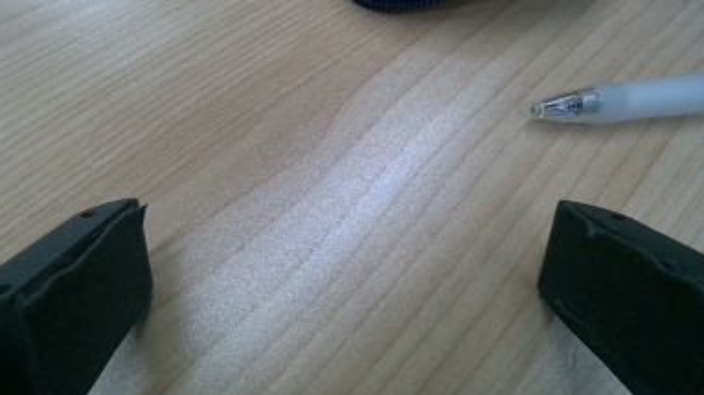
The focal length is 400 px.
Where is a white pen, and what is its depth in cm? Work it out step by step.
Pixel: (613, 101)
Endpoints: (618, 81), (622, 119)
Apparent size = sqrt((622 - 618)**2 + (119 - 81)**2) = 38 px
Physical size ~ 1.1 cm
Distance from the camera = focal length * physical size / apparent size = 400 * 1.1 / 38 = 11.6 cm
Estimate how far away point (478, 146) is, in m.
0.112
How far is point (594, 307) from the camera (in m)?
0.074
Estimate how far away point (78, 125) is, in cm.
11.3
